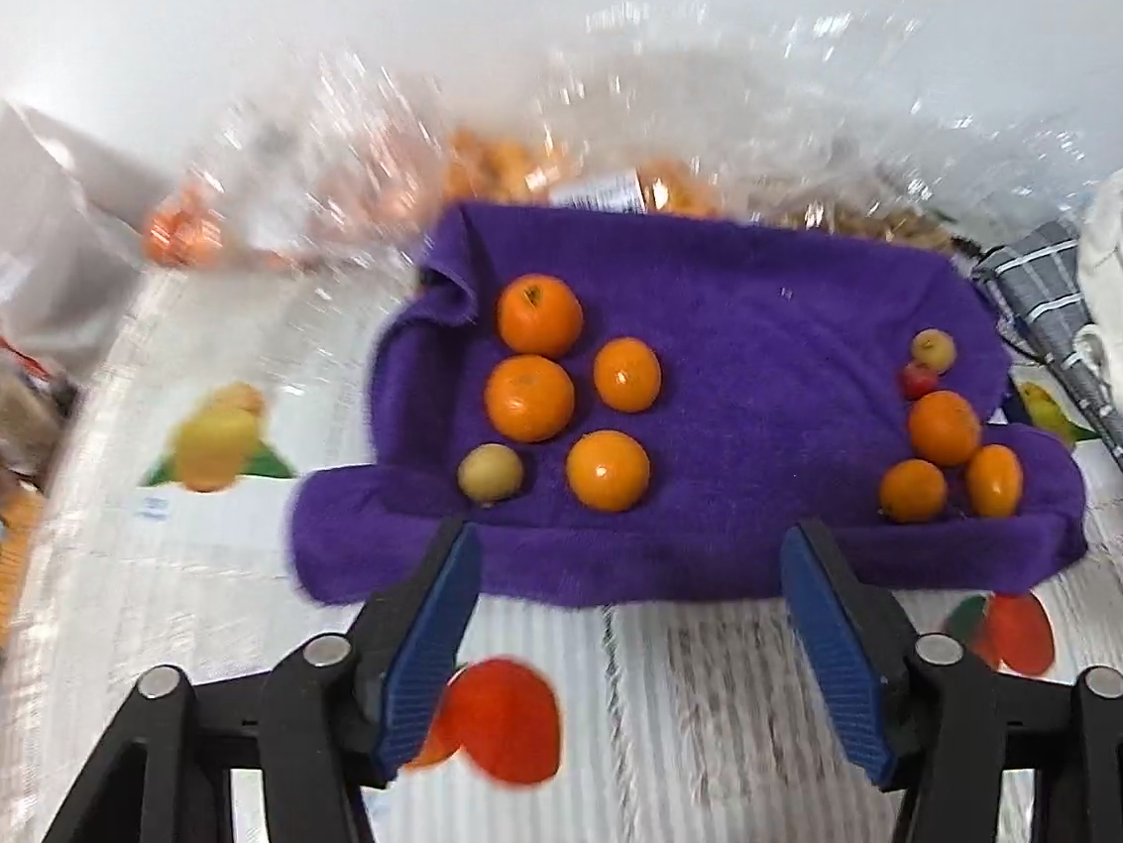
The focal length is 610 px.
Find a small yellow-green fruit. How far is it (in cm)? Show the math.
Position in the image: (490, 472)
Endpoints: (458, 484), (523, 461)
Size in pixels = √((523 − 458)² + (484 − 461)²) = 69 px
True size ≈ 2.9 cm
Depth = focal length × true size / size in pixels = 610 × 2.9 / 69 = 25.6 cm
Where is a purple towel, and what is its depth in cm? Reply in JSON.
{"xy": [742, 321], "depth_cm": 34.7}
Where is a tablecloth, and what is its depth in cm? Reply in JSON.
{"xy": [703, 728], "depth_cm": 20.5}
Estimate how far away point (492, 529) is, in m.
0.21
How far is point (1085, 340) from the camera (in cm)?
33.7
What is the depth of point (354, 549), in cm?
20.4
